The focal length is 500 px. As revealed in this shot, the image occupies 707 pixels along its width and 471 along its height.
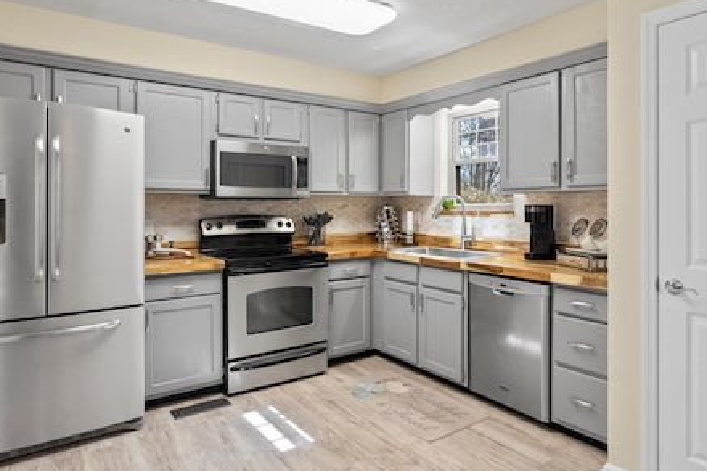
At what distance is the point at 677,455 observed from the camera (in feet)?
6.97

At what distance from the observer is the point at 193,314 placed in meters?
3.38

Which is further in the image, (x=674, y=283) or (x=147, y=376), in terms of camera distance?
(x=147, y=376)

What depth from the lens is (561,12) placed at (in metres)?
2.93

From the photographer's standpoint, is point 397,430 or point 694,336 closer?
point 694,336

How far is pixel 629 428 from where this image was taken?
2.30m

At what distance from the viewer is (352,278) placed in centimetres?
412

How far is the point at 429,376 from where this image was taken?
376 centimetres

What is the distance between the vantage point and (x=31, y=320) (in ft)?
8.90

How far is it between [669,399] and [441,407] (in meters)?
1.40

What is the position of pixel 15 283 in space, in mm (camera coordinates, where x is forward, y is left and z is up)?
(2655, 1687, -234)

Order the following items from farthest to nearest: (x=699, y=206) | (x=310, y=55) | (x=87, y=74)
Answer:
1. (x=310, y=55)
2. (x=87, y=74)
3. (x=699, y=206)

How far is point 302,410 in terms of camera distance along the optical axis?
10.6 ft

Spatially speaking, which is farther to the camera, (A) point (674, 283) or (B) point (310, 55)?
(B) point (310, 55)

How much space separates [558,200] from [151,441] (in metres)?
2.90

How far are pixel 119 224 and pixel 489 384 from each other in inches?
95.3

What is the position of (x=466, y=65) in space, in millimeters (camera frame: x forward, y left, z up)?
(3714, -874, 1308)

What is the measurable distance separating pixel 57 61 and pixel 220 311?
185cm

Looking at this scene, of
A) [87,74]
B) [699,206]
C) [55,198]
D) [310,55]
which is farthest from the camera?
[310,55]

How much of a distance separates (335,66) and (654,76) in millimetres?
2787

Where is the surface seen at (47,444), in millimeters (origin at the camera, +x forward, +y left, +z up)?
(2820, 1596, -1088)

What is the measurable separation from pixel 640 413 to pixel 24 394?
3.00 meters

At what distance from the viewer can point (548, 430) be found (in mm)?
2855
